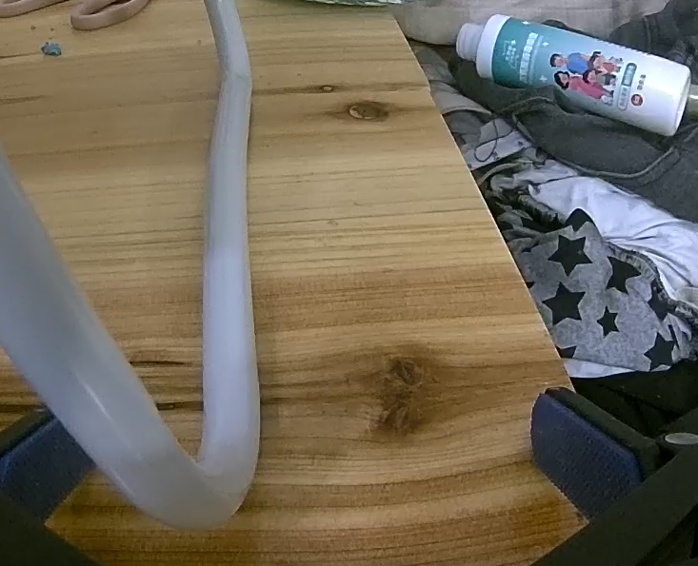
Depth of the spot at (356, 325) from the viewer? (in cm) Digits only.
19.3

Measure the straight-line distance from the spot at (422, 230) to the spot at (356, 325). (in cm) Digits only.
4.7

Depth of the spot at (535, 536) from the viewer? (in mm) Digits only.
145

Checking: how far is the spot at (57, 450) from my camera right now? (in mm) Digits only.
100

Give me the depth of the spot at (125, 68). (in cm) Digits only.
31.1

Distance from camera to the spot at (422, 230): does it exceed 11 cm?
yes

